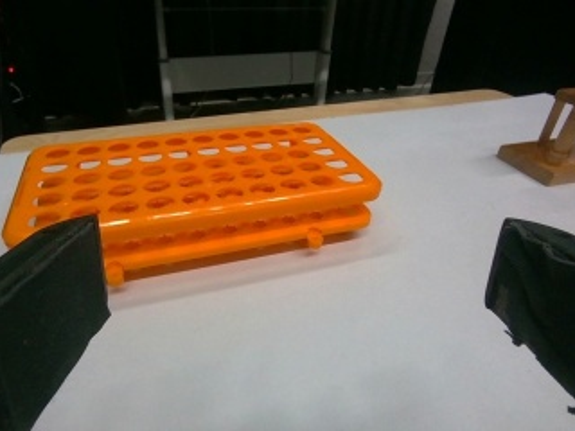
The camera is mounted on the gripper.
**Question:** the depth at point 110,369? (in centimetres) Answer in JSON.
**Answer:** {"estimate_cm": 19.7}

**Question:** Is point 360,261 further away from the camera than point 236,103? Answer in JSON.
**Answer:** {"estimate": false}

**Question:** What depth does the camera see point 88,399 at? (in centimetres) Answer in JSON.
**Answer:** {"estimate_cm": 18.3}

**Question:** Depth to point 209,114, please. (in centimetres) Answer in JSON.
**Answer:** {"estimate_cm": 210.3}

